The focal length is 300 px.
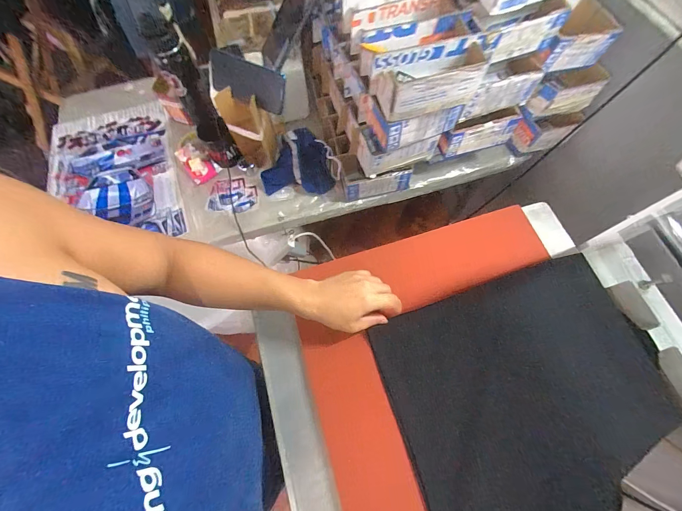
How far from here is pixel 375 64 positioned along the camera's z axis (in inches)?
18.27

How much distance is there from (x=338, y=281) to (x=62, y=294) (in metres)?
0.305

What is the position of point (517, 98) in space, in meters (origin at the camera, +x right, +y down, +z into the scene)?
(0.354, -0.314, 0.592)

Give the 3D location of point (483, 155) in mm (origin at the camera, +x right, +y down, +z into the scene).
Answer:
(366, -257, 759)

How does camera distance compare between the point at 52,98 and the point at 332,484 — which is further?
the point at 52,98

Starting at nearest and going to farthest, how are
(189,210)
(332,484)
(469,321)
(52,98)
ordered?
(332,484) → (469,321) → (189,210) → (52,98)

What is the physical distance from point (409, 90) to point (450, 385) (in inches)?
19.17

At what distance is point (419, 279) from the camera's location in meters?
0.531

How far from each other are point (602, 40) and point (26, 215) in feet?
3.022

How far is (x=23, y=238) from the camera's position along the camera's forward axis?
0.209m

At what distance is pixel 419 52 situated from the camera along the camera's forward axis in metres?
0.465

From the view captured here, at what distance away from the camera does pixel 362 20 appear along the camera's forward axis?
517 mm

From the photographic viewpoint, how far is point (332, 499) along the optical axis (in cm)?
42.2

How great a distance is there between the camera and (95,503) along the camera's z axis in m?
0.179

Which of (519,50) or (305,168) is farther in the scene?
(305,168)

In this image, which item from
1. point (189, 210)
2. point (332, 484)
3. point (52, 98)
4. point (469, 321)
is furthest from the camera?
point (52, 98)

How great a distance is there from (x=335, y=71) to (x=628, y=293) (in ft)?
2.556

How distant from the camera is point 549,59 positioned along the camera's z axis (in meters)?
0.595

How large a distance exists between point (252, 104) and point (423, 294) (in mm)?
510

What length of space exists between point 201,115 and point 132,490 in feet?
2.667

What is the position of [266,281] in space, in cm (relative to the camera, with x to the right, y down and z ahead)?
(-10.3, 3.6, 40.7)

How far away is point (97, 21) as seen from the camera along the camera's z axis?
72.82 inches

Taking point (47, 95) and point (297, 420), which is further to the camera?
point (47, 95)
